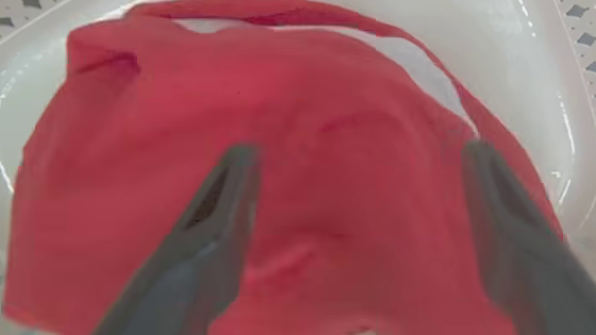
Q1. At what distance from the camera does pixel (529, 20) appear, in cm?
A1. 21.7 cm.

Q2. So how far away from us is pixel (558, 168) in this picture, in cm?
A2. 22.9 cm.

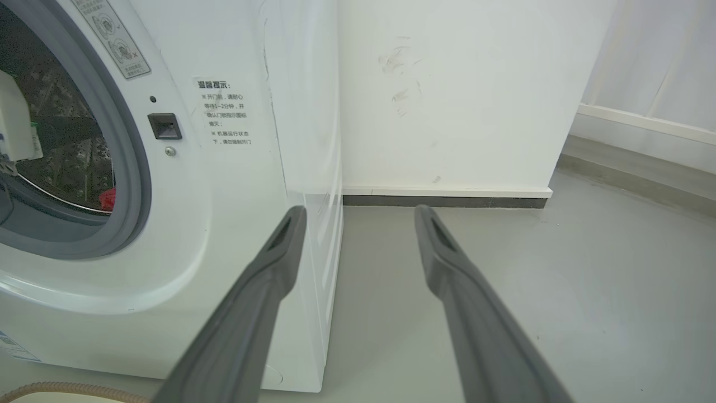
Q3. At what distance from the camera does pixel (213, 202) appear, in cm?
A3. 24.4 cm.

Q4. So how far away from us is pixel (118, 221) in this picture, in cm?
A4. 28.4 cm.

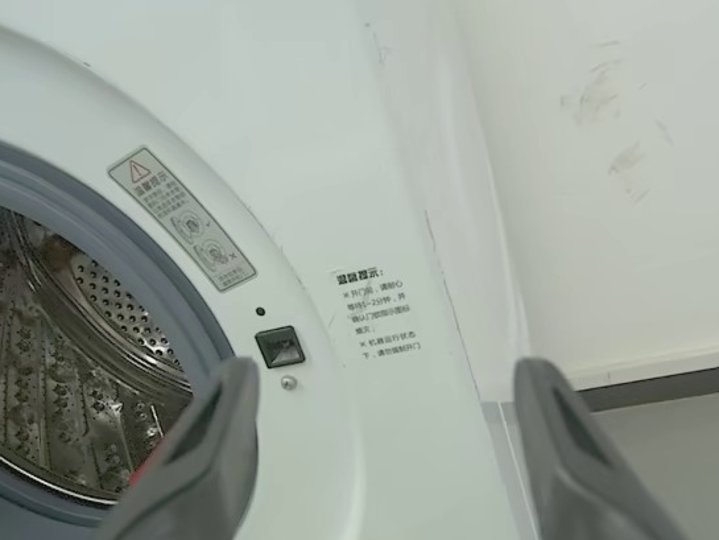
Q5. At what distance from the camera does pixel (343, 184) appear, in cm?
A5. 28.7 cm.

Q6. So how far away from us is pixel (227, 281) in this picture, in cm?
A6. 34.0 cm.

